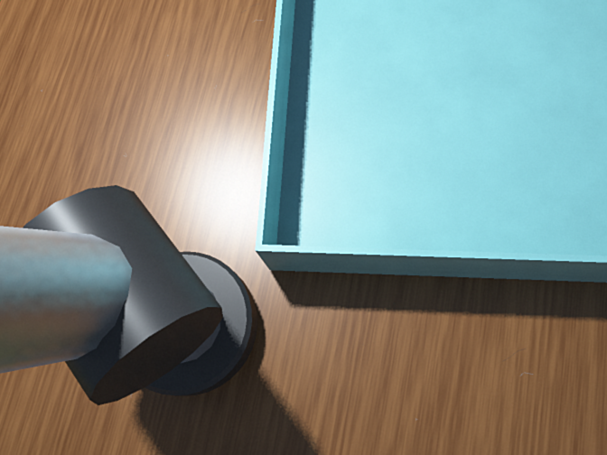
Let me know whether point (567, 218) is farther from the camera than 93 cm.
no
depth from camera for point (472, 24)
61.2 cm
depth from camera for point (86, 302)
31.6 cm
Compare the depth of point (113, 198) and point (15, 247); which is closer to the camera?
point (15, 247)
